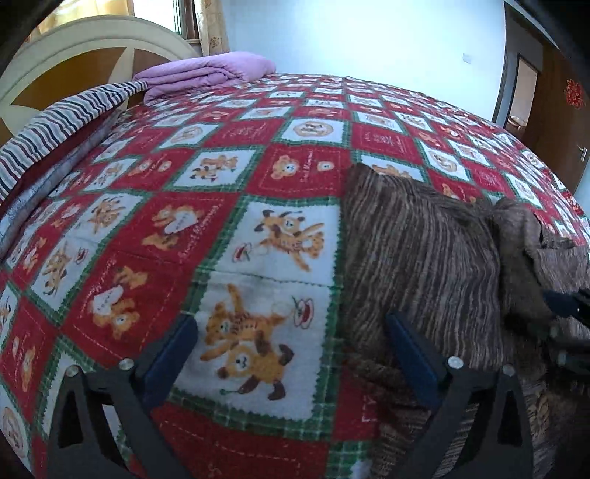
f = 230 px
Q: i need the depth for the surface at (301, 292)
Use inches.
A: 5 inches
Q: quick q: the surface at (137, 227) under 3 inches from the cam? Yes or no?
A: no
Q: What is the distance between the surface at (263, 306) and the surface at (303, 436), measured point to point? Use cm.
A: 7 centimeters
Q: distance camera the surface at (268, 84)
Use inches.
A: 24 inches
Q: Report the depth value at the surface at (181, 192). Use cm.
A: 20 centimeters
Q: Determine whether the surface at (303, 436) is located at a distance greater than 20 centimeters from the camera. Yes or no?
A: no
